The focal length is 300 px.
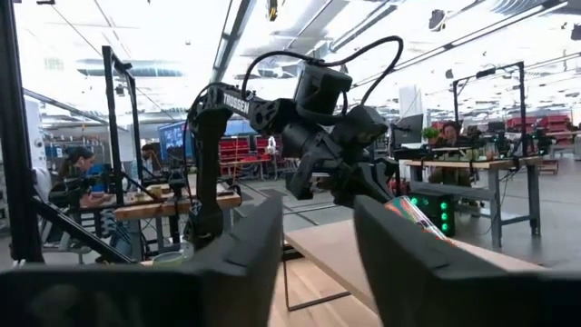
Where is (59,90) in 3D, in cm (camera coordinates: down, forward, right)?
(-106.4, 434.3, -344.1)

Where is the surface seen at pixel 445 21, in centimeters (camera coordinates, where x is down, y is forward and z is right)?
(-196.9, 408.6, 218.6)

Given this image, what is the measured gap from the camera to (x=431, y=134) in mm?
4027

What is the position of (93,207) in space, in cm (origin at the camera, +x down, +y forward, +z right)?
(30.5, 193.3, -130.6)

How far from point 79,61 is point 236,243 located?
5.69m

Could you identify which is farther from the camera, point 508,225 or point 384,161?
point 508,225

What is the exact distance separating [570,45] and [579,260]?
3254mm

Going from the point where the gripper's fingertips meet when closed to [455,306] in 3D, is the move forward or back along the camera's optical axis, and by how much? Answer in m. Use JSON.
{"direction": "back", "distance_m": 0.057}

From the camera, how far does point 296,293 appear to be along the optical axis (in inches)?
23.49

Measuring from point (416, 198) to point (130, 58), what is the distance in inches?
192.99

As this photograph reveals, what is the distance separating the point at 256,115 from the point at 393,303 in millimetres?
419

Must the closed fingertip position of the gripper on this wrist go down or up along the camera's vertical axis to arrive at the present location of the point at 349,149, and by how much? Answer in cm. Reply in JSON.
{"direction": "up", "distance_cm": 3.4}

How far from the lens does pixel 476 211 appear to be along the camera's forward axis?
3.46 meters

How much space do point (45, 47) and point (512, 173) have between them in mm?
6456

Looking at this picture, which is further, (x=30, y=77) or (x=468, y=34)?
(x=468, y=34)

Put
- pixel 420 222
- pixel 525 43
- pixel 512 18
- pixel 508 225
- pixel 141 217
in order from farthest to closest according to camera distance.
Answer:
1. pixel 525 43
2. pixel 512 18
3. pixel 508 225
4. pixel 141 217
5. pixel 420 222

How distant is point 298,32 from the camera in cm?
432.9

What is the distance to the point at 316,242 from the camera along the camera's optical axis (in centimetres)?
46.2

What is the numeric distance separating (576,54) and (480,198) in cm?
274.1

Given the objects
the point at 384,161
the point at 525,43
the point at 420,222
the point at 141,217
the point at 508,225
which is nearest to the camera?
the point at 420,222

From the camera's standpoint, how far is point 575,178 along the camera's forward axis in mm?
4694

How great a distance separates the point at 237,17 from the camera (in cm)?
383.8

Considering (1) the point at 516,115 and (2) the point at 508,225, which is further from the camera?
(1) the point at 516,115

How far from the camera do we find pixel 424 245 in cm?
6.9

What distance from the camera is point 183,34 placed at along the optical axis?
4418 mm

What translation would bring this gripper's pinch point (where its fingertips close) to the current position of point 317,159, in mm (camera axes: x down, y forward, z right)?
(-21, 202, 19)

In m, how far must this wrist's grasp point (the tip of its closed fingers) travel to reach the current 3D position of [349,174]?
0.24
